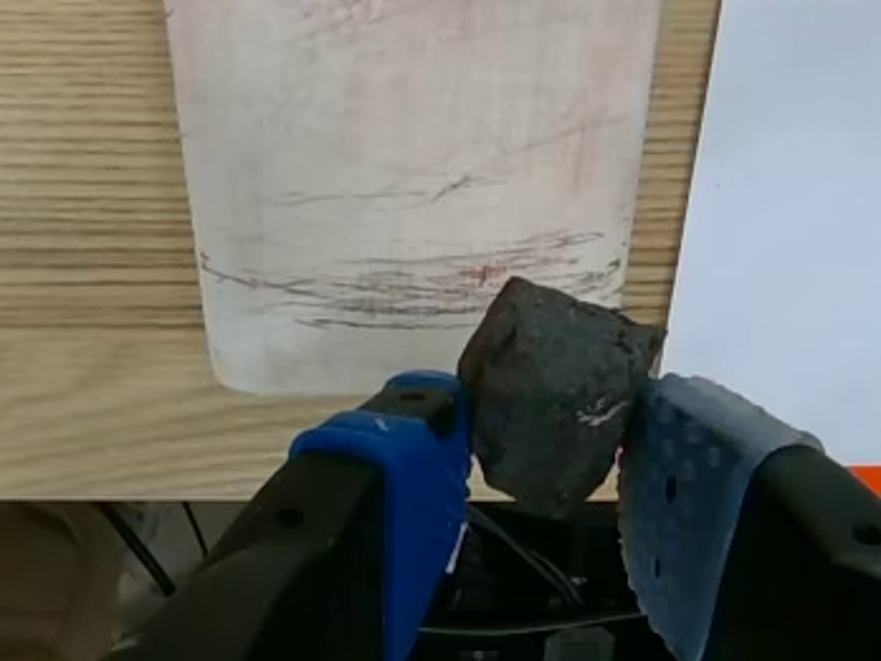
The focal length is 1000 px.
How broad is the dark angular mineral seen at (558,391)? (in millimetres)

The dark angular mineral seen at (558,391): about 23 mm.

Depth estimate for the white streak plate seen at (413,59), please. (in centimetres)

12.5 cm from the camera.

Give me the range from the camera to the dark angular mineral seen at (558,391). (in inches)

It's 4.9 in away.

